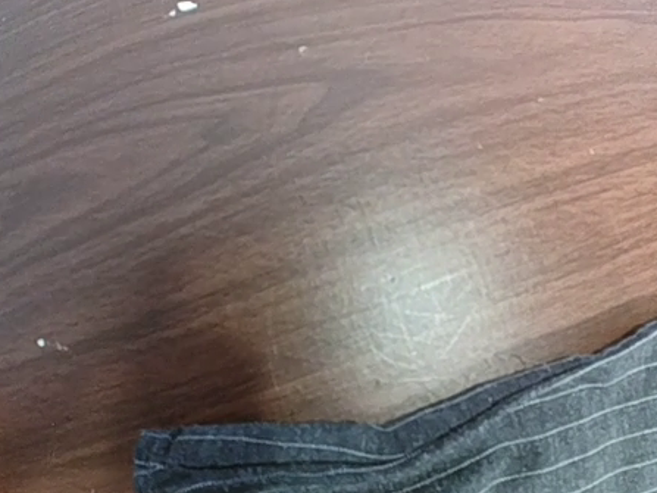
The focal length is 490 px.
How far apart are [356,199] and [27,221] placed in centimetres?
12.4

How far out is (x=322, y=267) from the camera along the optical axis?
0.16 m

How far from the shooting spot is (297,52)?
17.8 centimetres

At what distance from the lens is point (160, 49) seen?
7.03 inches

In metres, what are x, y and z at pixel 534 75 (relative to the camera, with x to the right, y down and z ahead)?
(0.081, -0.069, 0.178)

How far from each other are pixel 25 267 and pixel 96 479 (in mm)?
81

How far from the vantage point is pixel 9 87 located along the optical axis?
0.578 feet

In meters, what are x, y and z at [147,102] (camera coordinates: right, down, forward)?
(-0.068, -0.055, 0.174)

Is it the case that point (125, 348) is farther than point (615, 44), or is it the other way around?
point (615, 44)

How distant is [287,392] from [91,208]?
95 millimetres

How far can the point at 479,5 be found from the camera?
18.5cm

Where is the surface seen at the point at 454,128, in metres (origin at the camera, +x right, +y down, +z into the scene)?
(0.046, -0.043, 0.172)

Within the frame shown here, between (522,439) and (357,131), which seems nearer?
(522,439)

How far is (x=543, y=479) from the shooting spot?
0.475 feet

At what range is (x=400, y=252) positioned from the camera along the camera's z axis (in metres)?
0.16

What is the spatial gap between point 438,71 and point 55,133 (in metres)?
0.15

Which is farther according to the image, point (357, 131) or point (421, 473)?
point (357, 131)

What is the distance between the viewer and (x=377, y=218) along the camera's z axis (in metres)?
0.17

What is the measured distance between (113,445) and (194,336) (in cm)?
4.8

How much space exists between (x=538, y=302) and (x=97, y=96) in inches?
7.14

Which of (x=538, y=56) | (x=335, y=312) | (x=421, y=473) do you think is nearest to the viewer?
(x=421, y=473)

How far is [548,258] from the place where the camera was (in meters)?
0.16

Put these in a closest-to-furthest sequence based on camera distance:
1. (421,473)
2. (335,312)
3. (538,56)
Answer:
1. (421,473)
2. (335,312)
3. (538,56)
